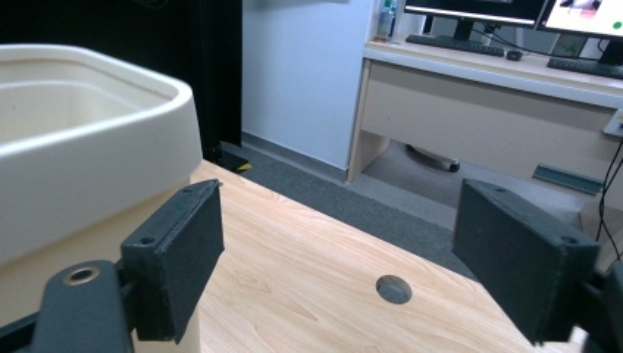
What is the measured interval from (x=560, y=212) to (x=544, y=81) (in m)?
0.890

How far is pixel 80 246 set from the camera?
0.398 ft

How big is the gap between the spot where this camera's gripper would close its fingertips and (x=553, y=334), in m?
0.068

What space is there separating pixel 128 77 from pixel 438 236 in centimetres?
146.3

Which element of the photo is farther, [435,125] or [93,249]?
[435,125]

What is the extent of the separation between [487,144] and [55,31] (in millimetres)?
1712

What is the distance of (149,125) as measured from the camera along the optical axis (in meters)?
0.123

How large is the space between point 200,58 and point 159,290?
1612mm

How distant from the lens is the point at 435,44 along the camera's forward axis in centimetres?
146.1

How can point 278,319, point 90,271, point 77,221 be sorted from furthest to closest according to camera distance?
point 278,319 > point 77,221 > point 90,271

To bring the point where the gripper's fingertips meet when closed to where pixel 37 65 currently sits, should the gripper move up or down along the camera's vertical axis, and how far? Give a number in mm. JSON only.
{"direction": "up", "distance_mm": 83}

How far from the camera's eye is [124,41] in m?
1.358

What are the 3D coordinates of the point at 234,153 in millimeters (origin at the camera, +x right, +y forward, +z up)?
(-465, 1949, 137)

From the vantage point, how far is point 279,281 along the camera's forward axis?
17.14 inches

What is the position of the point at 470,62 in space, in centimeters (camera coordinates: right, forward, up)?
(62.6, 123.9, 44.3)

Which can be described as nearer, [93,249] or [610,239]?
[93,249]

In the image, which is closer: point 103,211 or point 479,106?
point 103,211

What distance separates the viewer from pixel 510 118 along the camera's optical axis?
1222 mm

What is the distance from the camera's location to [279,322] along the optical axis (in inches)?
15.09

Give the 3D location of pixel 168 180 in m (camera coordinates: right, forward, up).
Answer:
(-0.060, 0.134, -0.002)

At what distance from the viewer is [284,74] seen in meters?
1.698

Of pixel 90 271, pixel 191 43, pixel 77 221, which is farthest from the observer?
pixel 191 43

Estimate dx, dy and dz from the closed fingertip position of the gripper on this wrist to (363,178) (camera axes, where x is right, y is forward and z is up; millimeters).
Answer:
(290, 1694, -8)

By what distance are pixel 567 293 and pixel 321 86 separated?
1612 mm

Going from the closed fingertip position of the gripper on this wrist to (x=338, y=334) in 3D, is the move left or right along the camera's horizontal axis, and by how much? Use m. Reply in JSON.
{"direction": "right", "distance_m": 0.024}

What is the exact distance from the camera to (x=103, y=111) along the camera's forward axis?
0.223 metres

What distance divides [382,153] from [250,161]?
0.850 meters
